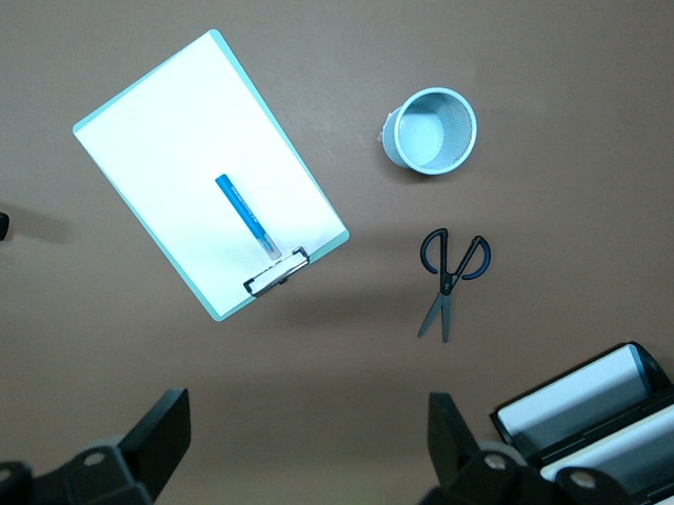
1. how far do I still have to push forward to be even with the clipboard at (193, 123)
In metres, please. Digits only.
0.37
2. How far does the hand have to reach forward to get level with the blue marker at (223, 181)? In metres, please. Digits only.
0.37
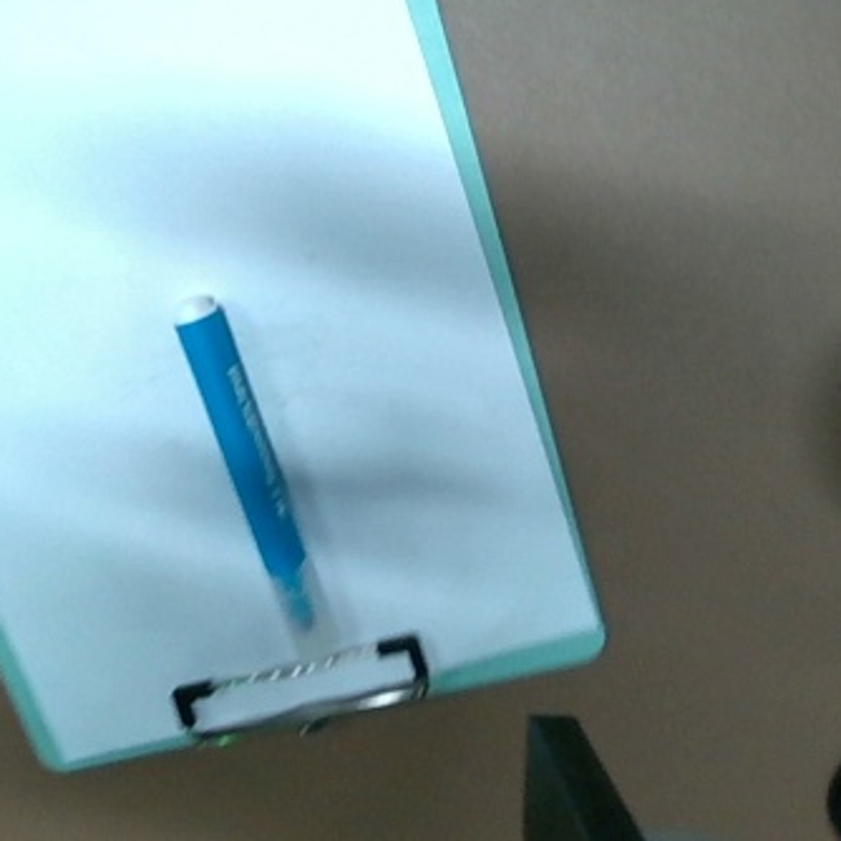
3. how far do I still have to push forward to be even with the blue marker at (202, 326)
In metres, please. Digits only.
0.16
4. How far does the hand have to reach forward to get level with the clipboard at (119, 69)? In metres, please. Digits only.
0.16
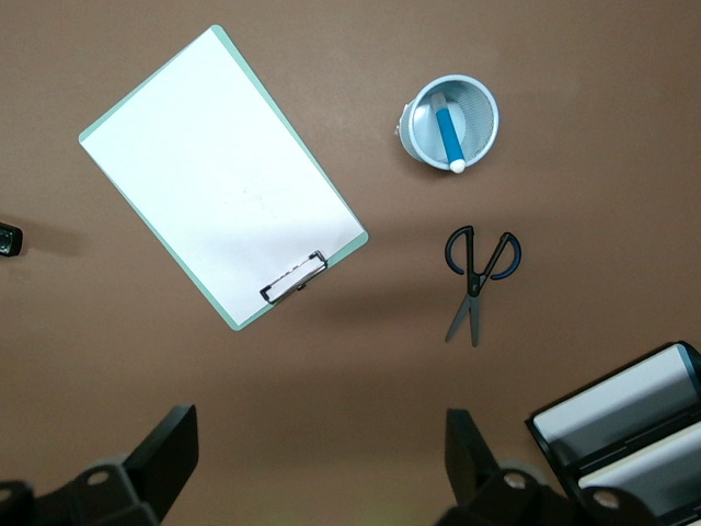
5. how far do I still have to push forward to be even with the blue marker at (439, 104)
In metres, please. Digits only.
0.33
6. How far does the hand have to reach forward to get level with the clipboard at (200, 150)? In metres, please. Digits only.
0.37
